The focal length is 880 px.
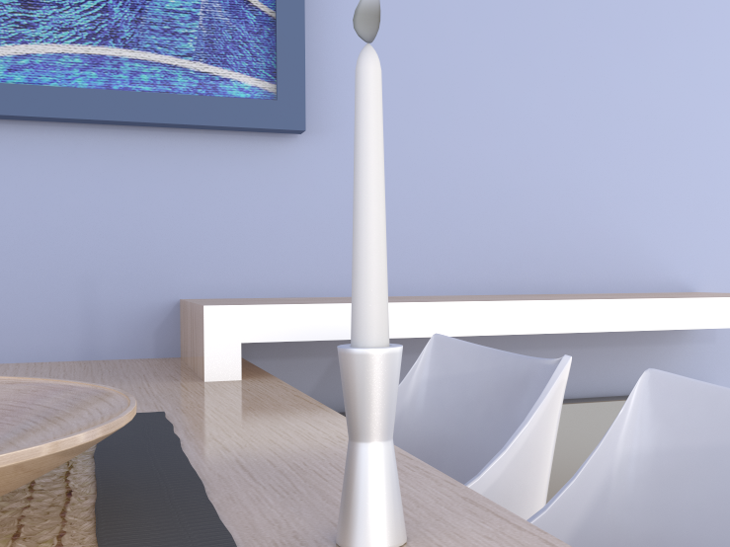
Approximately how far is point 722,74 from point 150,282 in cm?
153

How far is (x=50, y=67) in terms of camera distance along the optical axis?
1.73 metres

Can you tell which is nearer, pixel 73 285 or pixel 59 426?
pixel 59 426

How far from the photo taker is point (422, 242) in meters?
2.01

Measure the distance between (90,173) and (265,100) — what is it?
1.25 ft

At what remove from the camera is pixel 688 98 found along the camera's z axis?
222cm

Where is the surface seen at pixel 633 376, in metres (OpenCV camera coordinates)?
(0.68, 0.26, 2.17)

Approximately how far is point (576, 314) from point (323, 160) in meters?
0.67

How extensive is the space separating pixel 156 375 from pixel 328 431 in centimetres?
65

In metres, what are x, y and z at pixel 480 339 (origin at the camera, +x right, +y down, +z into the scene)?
(0.27, 0.15, 2.05)

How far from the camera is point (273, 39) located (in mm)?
1846

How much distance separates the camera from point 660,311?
1.66 meters

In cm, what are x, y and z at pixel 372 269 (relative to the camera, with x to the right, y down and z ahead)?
(1, 0, 54)

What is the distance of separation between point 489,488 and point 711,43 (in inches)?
66.7

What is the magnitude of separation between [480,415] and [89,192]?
0.96m

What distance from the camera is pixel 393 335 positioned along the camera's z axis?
1504 mm

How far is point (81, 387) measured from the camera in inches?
27.6

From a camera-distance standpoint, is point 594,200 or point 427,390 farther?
point 594,200

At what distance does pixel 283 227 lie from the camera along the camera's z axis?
192 cm

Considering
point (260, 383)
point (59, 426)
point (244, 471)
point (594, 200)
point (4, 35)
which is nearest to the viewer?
point (59, 426)

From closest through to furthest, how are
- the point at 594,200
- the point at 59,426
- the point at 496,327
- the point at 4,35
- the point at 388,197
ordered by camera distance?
the point at 59,426 < the point at 496,327 < the point at 4,35 < the point at 388,197 < the point at 594,200

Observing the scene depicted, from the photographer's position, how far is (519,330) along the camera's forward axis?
61.9 inches

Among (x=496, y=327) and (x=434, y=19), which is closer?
(x=496, y=327)
